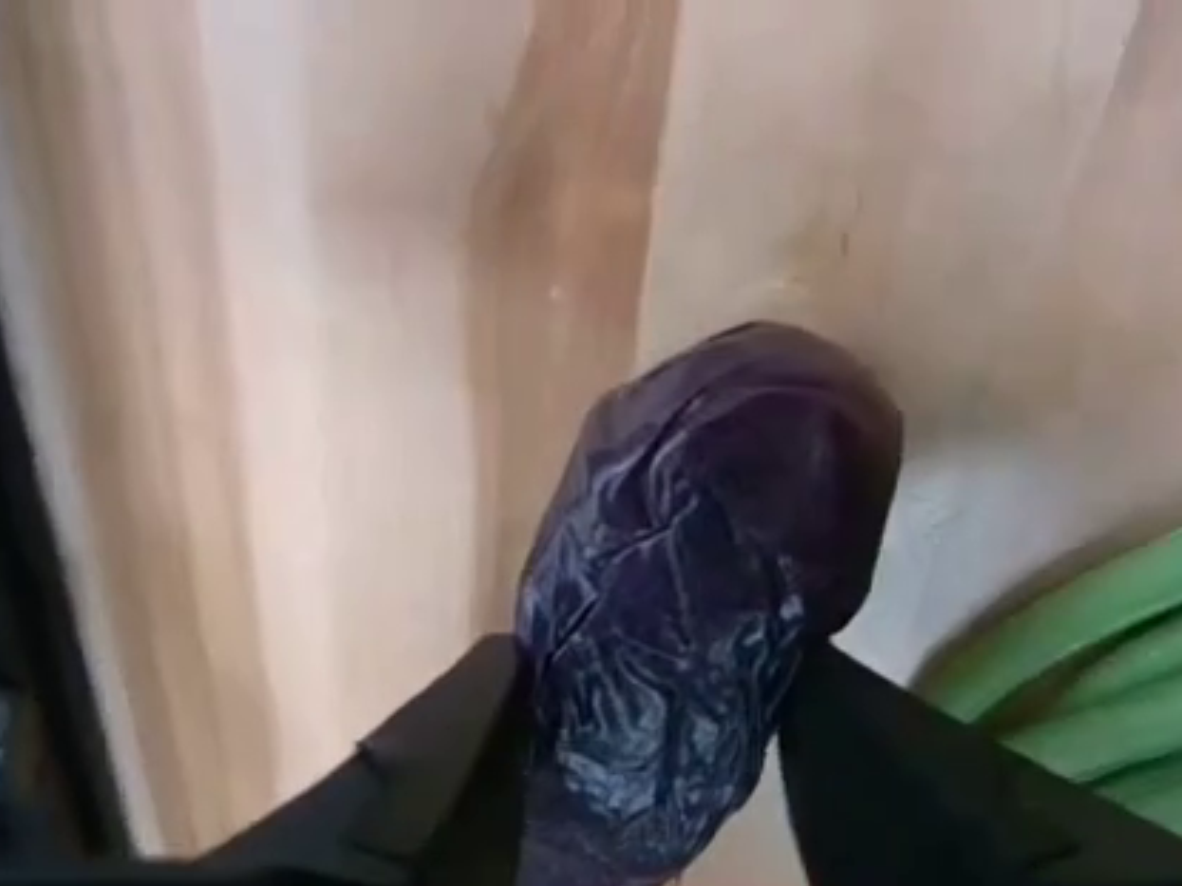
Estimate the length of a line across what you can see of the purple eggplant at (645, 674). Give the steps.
Actual size ≈ 2.9 cm
Edges: (515, 620), (773, 728)
Size in the image = √((773 − 515)² + (728 − 620)²) = 280 px
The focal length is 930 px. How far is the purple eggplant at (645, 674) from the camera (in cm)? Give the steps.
Distance = focal length × actual size / size in the image = 930 × 2.9 / 280 = 9.6 cm
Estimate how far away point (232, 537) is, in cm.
16.5
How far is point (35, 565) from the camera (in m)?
0.16
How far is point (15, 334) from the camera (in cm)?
14.3
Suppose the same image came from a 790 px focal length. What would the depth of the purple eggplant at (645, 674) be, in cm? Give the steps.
Distance = focal length × actual size / size in the image = 790 × 2.9 / 280 = 8.2 cm
